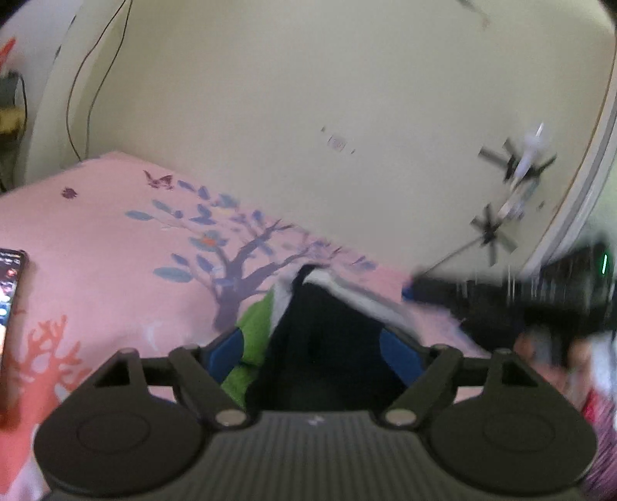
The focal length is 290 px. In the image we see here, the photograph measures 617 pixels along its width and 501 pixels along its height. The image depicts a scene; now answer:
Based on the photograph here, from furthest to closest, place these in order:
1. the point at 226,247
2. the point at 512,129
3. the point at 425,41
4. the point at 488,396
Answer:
the point at 512,129
the point at 425,41
the point at 226,247
the point at 488,396

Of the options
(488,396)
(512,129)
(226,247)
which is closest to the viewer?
(488,396)

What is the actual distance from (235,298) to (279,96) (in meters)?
0.407

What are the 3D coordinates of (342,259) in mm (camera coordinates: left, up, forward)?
(-67, 8, 642)

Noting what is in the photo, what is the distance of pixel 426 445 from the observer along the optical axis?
0.159 ft

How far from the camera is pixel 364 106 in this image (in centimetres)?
52.1

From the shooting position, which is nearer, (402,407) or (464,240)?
(402,407)

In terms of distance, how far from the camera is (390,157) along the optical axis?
58.4cm

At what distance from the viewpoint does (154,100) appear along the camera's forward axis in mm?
438

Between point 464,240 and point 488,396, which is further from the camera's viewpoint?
point 464,240

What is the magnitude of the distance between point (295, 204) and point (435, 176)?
0.341 m

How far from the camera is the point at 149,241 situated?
0.999 feet

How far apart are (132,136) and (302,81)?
1.204 feet

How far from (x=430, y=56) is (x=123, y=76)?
2.169ft

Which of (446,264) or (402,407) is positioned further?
(446,264)

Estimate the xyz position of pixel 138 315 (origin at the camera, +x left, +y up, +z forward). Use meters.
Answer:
(0.151, -0.045, 0.211)

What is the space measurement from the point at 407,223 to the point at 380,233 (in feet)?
0.241

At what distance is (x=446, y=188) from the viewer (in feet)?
2.087

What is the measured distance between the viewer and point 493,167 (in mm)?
622

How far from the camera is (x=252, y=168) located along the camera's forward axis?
55.4 centimetres

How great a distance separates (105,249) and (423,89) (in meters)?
0.653

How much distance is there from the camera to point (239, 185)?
567 mm

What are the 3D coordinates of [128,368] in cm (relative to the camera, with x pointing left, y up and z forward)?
(6.1, -3.5, 7.6)
